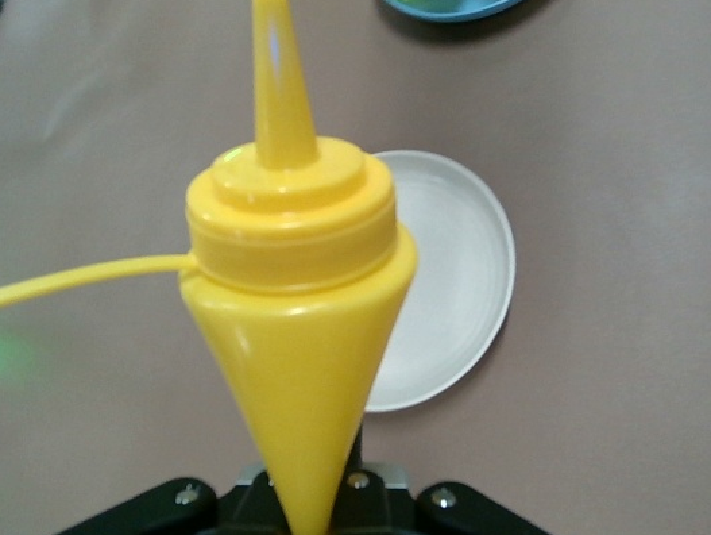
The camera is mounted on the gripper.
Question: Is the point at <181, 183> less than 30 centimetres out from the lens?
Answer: no

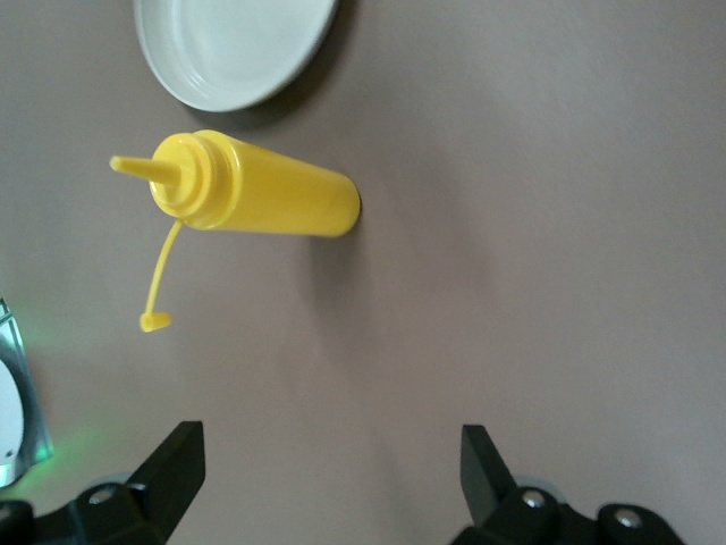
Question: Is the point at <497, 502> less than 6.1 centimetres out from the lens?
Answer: no

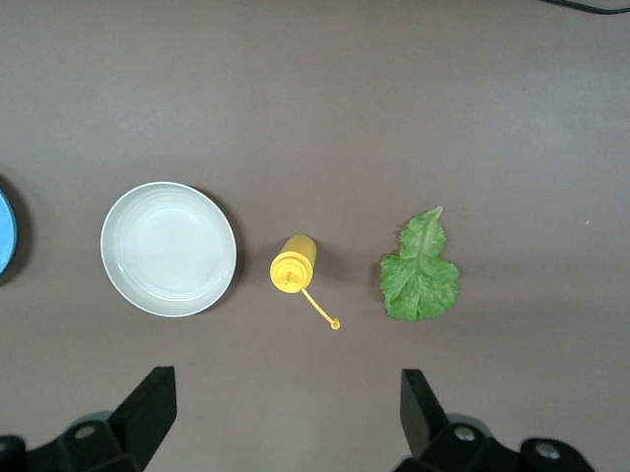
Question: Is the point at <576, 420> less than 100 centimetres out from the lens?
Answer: yes

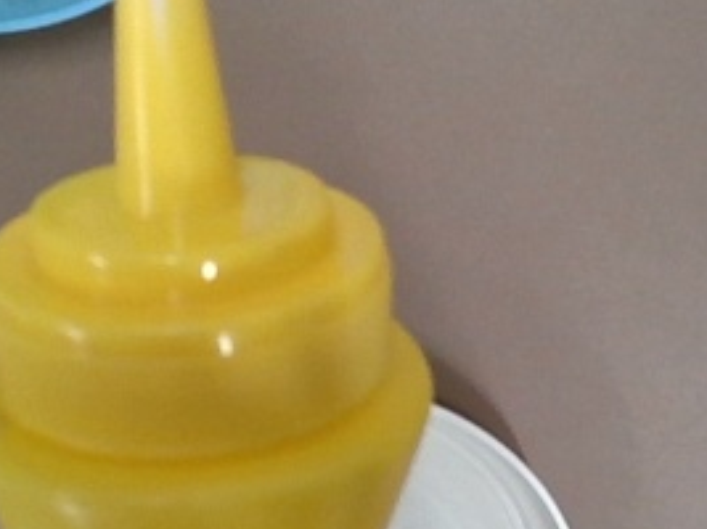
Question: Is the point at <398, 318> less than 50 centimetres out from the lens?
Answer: yes

